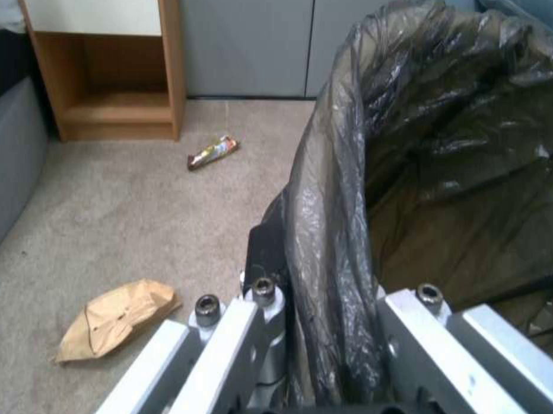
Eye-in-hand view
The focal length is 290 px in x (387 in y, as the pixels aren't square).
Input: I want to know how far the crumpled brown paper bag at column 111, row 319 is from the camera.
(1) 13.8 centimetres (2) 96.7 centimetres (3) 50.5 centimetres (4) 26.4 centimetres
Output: 3
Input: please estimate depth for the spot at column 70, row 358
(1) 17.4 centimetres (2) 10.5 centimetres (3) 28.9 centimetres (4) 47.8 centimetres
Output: 4
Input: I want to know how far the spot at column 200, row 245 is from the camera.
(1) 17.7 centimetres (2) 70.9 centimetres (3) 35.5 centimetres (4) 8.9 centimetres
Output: 2
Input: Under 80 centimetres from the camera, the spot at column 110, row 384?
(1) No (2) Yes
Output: 2
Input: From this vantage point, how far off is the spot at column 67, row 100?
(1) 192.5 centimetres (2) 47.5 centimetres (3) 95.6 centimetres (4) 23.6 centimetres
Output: 3
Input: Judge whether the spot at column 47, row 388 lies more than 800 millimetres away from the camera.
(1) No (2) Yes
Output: 1
